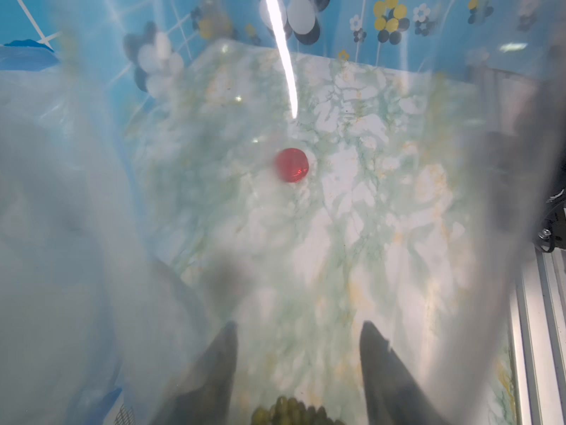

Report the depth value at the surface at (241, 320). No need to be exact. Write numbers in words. Three hundred thirteen millimetres
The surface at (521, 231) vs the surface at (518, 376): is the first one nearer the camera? No
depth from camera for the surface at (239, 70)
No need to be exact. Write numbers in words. Five hundred ninety-one millimetres
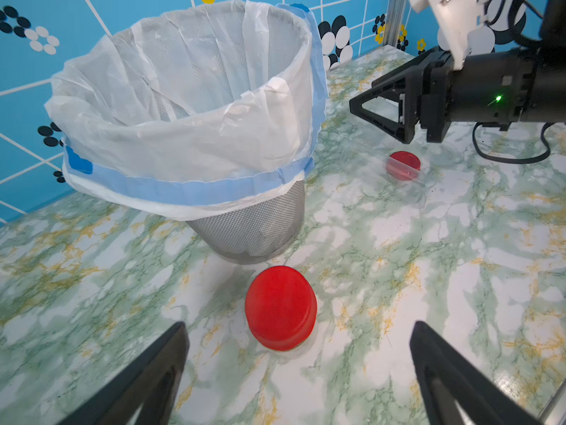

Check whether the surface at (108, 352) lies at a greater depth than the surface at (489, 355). Yes
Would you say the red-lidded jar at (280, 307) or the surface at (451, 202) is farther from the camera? The surface at (451, 202)
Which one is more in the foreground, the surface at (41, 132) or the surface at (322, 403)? The surface at (322, 403)
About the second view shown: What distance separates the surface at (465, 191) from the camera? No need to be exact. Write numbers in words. Four hundred twenty-one millimetres
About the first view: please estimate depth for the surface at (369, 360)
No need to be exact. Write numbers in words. Eighty-four millimetres
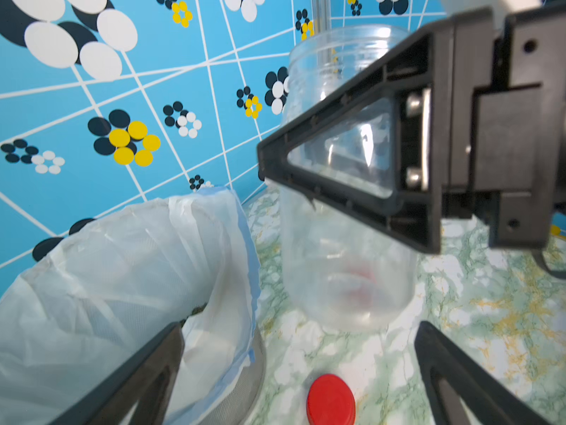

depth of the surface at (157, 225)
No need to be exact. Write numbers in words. Three hundred twenty-one millimetres
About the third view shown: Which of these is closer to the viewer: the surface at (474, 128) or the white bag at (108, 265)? The surface at (474, 128)
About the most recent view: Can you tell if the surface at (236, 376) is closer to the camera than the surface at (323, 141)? No
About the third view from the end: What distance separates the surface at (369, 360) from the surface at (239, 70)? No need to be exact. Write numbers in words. Six hundred fifty-four millimetres
